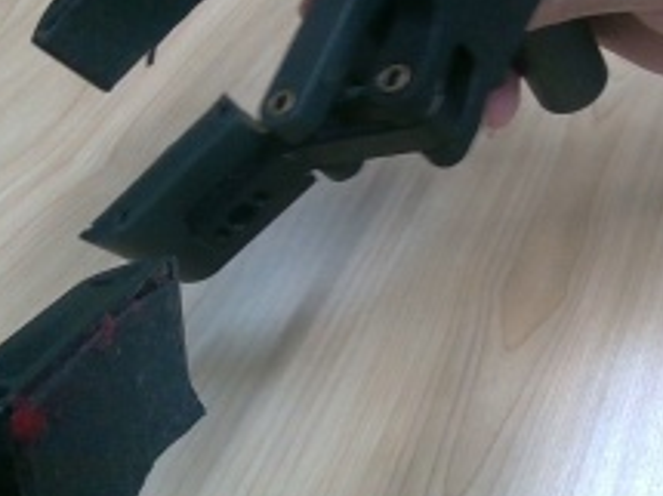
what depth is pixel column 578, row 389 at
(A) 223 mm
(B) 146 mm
(A)
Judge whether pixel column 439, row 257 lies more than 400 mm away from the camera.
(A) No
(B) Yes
(A)
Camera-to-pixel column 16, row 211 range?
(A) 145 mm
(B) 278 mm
(B)
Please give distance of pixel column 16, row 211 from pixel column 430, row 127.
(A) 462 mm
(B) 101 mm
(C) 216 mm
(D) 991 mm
(C)
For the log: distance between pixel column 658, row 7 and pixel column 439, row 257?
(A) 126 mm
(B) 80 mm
(A)
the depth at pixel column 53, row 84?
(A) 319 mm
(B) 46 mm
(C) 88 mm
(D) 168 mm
(A)
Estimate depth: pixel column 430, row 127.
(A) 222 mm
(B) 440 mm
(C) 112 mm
(C)
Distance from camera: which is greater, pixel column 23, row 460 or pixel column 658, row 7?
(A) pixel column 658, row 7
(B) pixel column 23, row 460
(A)
